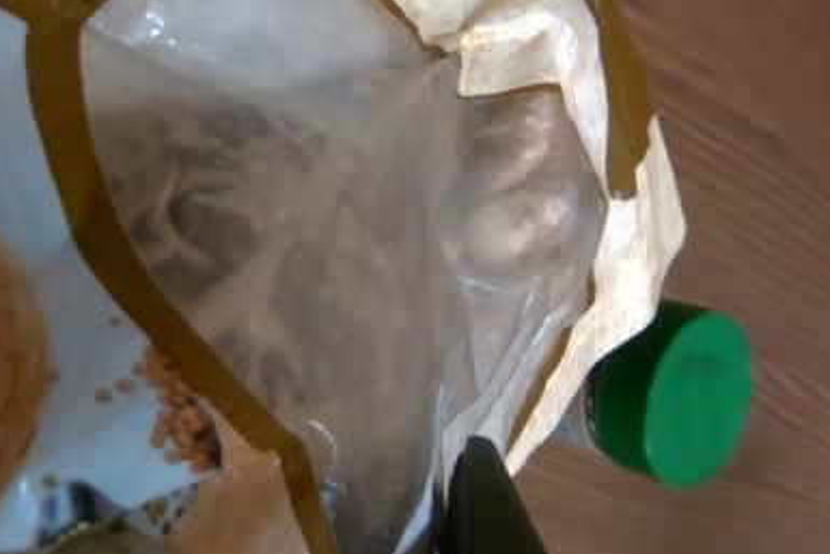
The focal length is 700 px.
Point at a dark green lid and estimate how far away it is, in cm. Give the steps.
Location: (673, 382)
Opposite edges: (646, 473), (700, 309)
Size in pixels = √((700 − 646)² + (473 − 309)²) = 173 px
Actual size ≈ 6.1 cm
Depth = focal length × actual size ÷ size in pixels = 700 × 6.1 ÷ 173 = 24.7 cm
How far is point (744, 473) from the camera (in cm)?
43.9
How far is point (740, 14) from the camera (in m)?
0.379
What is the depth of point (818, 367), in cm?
47.4
